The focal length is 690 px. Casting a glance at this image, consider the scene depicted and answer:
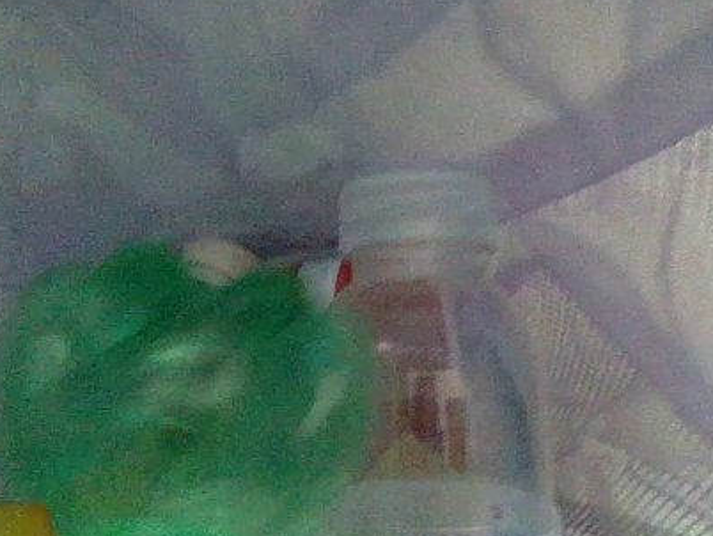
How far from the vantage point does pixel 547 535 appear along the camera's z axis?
159mm

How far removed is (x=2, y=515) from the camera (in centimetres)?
8.5

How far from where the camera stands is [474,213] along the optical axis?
0.170 metres

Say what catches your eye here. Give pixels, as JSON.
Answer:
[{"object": "blurred green bottle", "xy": [158, 471]}]

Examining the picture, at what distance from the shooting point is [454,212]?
16.9cm

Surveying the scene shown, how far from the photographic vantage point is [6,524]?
8.4 cm
